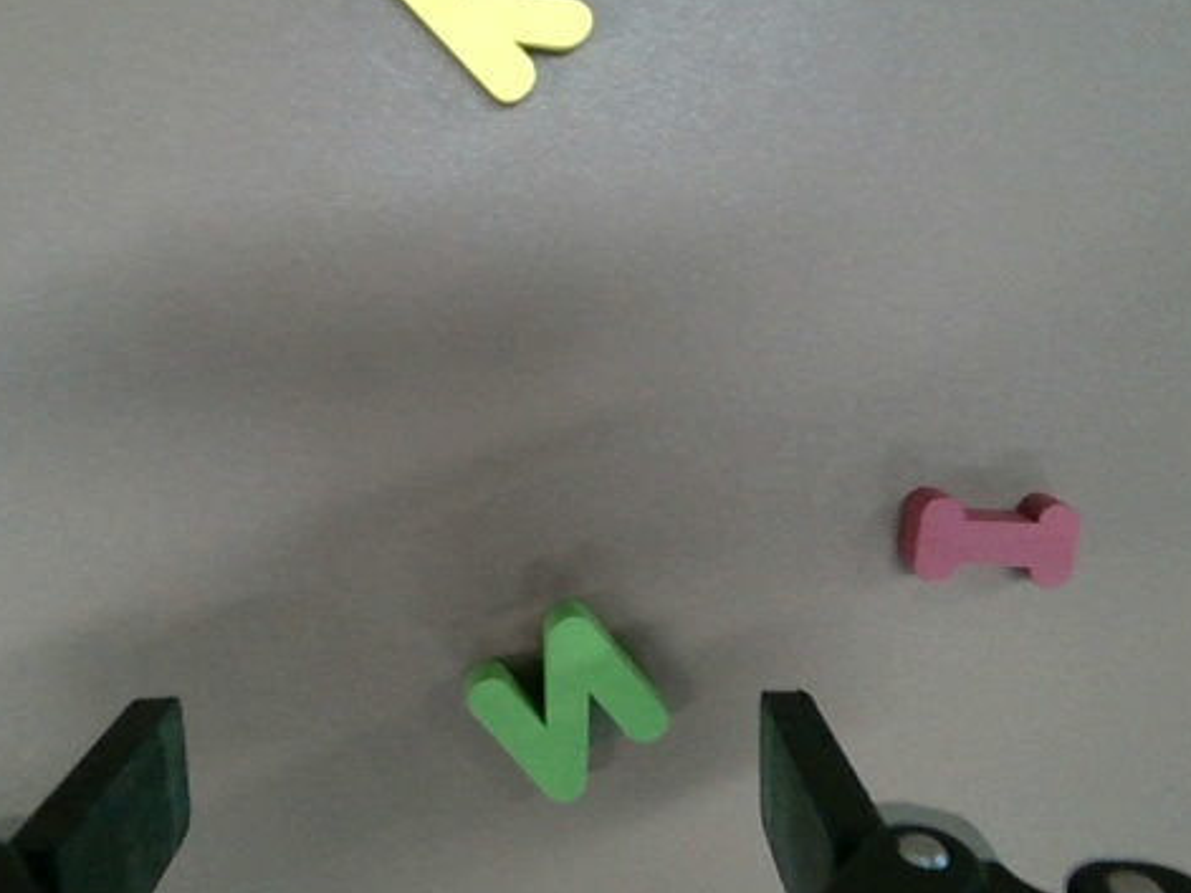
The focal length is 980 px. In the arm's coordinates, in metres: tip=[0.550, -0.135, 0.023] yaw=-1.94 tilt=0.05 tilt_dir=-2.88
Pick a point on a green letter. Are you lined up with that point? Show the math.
Green letter: pixel (570, 699)
Where the gripper would land: (477, 636)
Gap right in the picture ≈ 0.018 m
Gap up in the picture ≈ -0.010 m
Picture right, in the arm's axes = (cos(yaw), sin(yaw)) = (cos(-1.94), sin(-1.94)) = (-0.361, -0.933)
Picture up, in the arm's axes = (-sin(yaw), cos(yaw)) = (0.933, -0.361)
Move = gap right × picture right + gap up × picture up = 0.018 × (-0.361, -0.933) + (-0.010) × (0.933, -0.361) = (-0.016, -0.013) m
Goal = tip + move = (0.550, -0.135) + (-0.016, -0.013) = (0.534, -0.148) m
Distance to move = √((-0.016)² + (-0.013)²) = 0.021 m
Lined up (within 0.02 m)? 0.021 ≥ 0.02, so no
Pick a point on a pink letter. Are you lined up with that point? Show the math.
Pink letter: pixel (987, 540)
Where the gripper would land: (477, 636)
Gap right in the picture ≈ 0.098 m
Gap up in the picture ≈ 0.020 m
Picture right, in the arm's axes = (cos(yaw), sin(yaw)) = (cos(-1.94), sin(-1.94)) = (-0.361, -0.933)
Picture up, in the arm's axes = (-sin(yaw), cos(yaw)) = (0.933, -0.361)
Move = gap right × picture right + gap up × picture up = 0.098 × (-0.361, -0.933) + 0.020 × (0.933, -0.361) = (-0.017, -0.099) m
Goal = tip + move = (0.550, -0.135) + (-0.017, -0.099) = (0.533, -0.234) m
Distance to move = √((-0.017)² + (-0.099)²) = 0.100 m
Lined up (within 0.02 m)? 0.100 ≥ 0.02, so no
